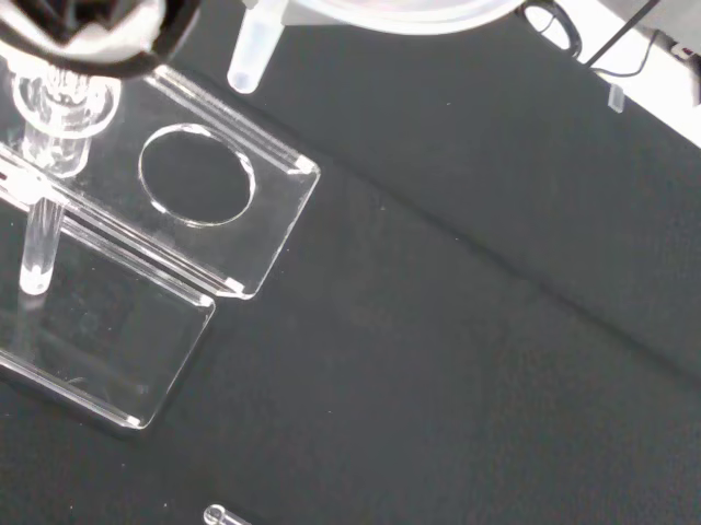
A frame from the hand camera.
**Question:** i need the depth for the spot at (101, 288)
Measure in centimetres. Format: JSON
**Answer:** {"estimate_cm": 42.5}

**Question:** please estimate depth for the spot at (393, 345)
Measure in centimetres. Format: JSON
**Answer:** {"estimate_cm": 50.8}

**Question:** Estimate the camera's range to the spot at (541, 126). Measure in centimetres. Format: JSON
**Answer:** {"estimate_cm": 71.6}

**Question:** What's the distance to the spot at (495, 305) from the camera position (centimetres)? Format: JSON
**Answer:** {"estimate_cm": 57.4}

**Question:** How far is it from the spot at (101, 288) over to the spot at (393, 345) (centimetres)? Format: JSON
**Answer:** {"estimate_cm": 21.2}

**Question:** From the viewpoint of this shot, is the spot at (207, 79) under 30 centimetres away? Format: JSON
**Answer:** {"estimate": false}

